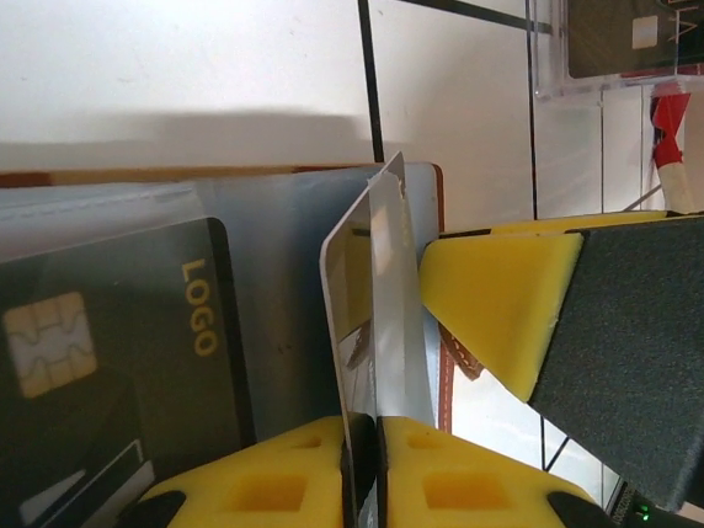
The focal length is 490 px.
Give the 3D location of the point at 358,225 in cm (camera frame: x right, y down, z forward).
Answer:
(0.1, -0.8, 9.6)

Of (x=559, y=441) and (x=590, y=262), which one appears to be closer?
(x=590, y=262)

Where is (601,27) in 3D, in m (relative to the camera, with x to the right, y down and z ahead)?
(0.098, -0.093, 0.188)

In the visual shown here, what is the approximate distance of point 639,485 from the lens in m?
0.090

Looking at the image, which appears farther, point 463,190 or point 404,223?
point 463,190

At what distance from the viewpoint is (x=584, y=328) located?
92 mm

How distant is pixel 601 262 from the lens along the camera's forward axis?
90mm

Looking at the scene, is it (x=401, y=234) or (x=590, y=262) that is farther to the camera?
(x=401, y=234)

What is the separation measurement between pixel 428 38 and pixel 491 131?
4.5 cm

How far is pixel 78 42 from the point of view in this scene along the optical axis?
70 mm

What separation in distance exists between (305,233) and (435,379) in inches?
2.74

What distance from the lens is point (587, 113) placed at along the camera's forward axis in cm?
24.3

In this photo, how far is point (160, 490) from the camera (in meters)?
0.065

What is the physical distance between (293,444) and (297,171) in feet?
0.176

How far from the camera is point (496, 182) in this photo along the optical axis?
17.2 centimetres

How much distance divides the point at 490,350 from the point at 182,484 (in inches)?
2.52

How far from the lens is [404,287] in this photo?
0.116 m

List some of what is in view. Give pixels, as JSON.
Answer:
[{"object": "dark card printed LOGO", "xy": [117, 334]}]
